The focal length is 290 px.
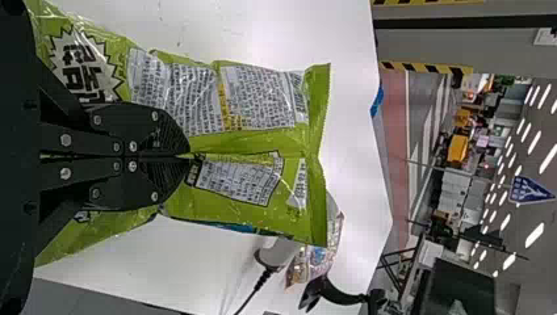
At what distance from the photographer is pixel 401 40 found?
7.629ft

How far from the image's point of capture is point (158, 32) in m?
0.23

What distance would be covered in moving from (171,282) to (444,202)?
9674mm

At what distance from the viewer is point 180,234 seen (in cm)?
31.5

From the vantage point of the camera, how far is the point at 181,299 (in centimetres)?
34.3

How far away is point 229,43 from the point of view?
0.966 ft

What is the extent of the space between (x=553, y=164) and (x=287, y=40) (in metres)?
8.48

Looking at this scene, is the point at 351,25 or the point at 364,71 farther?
the point at 364,71

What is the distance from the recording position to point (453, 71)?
90.85 inches

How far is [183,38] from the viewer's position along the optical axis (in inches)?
9.95

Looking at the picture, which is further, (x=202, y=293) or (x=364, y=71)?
(x=364, y=71)

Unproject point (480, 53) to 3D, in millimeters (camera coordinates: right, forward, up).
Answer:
(1486, 2082, 762)

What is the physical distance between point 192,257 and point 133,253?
2.92 inches

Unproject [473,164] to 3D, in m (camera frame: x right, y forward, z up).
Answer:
(5.786, 8.393, -0.255)

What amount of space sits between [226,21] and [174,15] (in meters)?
0.06

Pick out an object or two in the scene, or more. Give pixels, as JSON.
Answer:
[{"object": "green bag", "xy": [243, 141]}]

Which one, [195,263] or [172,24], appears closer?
[172,24]

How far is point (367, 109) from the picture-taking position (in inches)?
26.42
